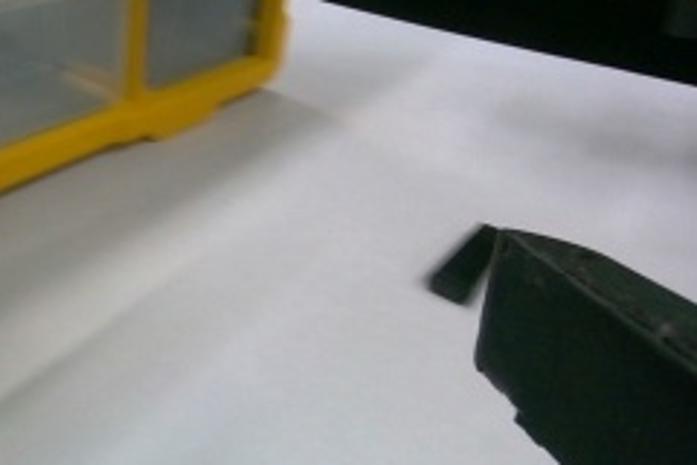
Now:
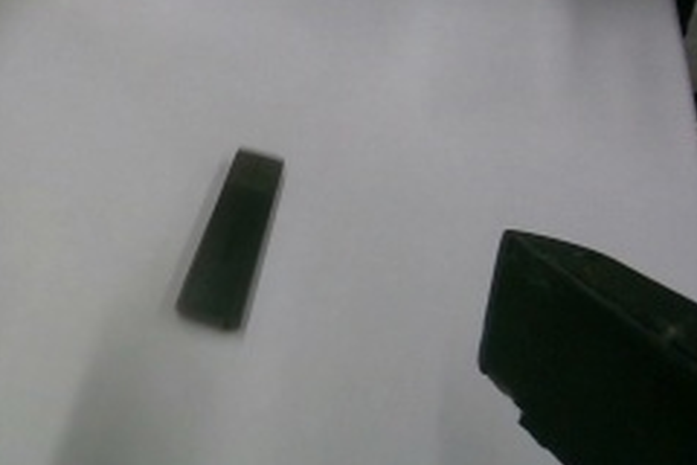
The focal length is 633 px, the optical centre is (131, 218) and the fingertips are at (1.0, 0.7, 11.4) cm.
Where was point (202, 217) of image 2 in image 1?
[451, 251]
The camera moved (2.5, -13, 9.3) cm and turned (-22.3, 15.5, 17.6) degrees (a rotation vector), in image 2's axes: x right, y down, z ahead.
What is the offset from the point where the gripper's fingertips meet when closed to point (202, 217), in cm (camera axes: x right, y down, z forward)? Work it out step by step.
Same point in image 1: (451, 251)
Lens distortion: small
With the camera's turn undone = (451, 251) rotated by (22.3, -15.5, -17.6) degrees = (232, -67)
Shift in y = -67 − 217 = -284 px
Pixels from centre = -67 − 218 = -285 px
Depth = (focal length × move down − pixels from centre × move ahead) / shift = (633 × (-13) − (-285) × 9.3) / (-284) = (-8229 − (-2650.5)) / (-284) = -5578.5 / (-284) = 19.6 cm
Right of the camera = (x − centre x) × depth / focal length = (202 − 131) × 19.6 / 633 = 2.2 cm
Down from the camera = (y − centre y) × depth / focal length = (217 − 218) × 19.6 / 633 = 0.0 cm
From the fingertips = (right, down, depth) − fingertips = (2.2, 0.0, 19.6) − (1.0, 0.7, 11.4) = (1.2, -0.7, 8.2) cm
Between the fingers? no
